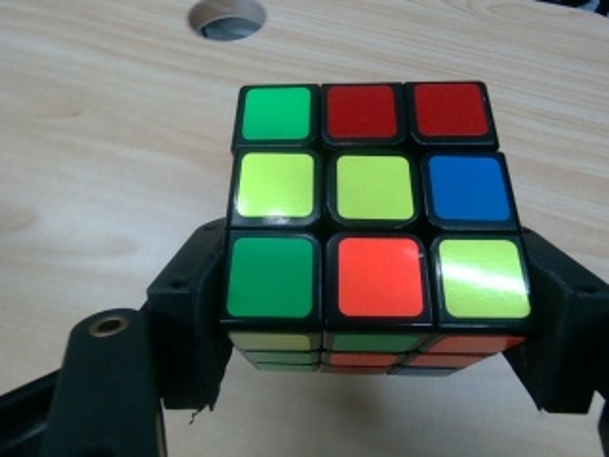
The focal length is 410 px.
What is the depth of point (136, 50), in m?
0.24
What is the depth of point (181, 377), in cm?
6.9
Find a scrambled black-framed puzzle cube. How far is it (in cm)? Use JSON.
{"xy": [377, 200], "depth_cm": 7.3}
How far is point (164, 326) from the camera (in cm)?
6.6
